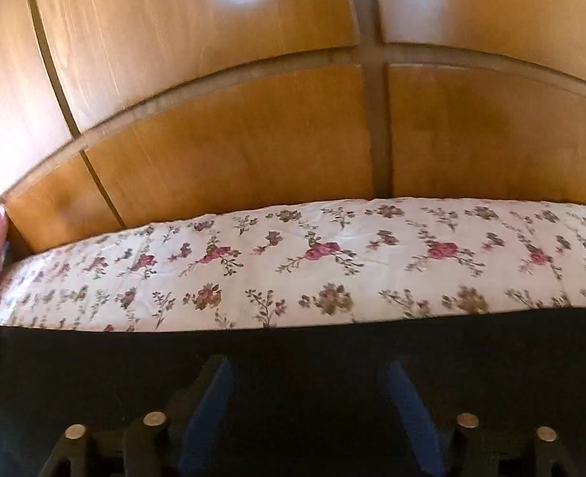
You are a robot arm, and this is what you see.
<question>Which of these is closer to the viewer: point (362, 292) or point (241, 263)? Reply in plain English.</question>
<answer>Looking at point (362, 292) and point (241, 263), what sits nearer the lens is point (362, 292).</answer>
<question>Point to a wooden panelled wall, then give the depth in centimeters.</question>
<answer>(313, 117), 27 centimetres</answer>
<question>What distance is point (145, 304) from the camera at (centimeters)? A rough figure will do. Reply in plain English.</question>
<answer>Point (145, 304) sits 27 centimetres from the camera.</answer>
